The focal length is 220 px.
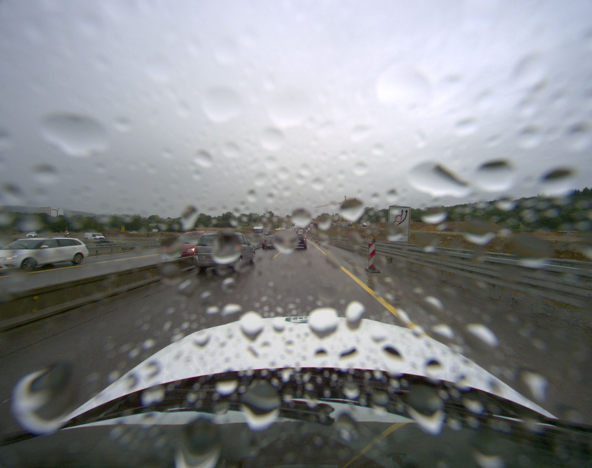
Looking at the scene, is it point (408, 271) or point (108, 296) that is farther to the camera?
point (408, 271)

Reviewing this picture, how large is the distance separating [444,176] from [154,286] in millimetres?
13513

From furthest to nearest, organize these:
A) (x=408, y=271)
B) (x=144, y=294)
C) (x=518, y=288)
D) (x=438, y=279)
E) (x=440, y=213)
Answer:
1. (x=440, y=213)
2. (x=408, y=271)
3. (x=438, y=279)
4. (x=144, y=294)
5. (x=518, y=288)

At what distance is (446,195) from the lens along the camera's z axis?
11402mm

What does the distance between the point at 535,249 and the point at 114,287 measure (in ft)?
60.3

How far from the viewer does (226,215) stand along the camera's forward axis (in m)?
8.01

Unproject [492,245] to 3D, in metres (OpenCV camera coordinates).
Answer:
(12.72, 0.87, 14.68)

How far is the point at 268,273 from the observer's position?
857 centimetres

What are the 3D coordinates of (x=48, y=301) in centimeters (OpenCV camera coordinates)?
(-471, 127, 414)

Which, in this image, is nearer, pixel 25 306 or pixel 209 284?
pixel 25 306

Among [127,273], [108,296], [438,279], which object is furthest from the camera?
[438,279]

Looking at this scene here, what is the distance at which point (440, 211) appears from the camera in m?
11.7

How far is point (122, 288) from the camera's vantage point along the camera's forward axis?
5879 mm

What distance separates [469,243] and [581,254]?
6.95 metres

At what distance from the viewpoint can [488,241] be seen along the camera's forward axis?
15.4 meters

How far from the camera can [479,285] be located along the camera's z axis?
6684mm

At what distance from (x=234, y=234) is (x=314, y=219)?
110 feet

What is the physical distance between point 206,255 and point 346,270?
5.47 meters

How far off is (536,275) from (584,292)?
743 mm

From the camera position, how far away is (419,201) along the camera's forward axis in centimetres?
1195

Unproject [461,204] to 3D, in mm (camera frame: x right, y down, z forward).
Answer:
(8142, -1412, 11164)

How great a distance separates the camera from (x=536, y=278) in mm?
4234

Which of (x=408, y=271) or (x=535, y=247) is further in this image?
(x=535, y=247)
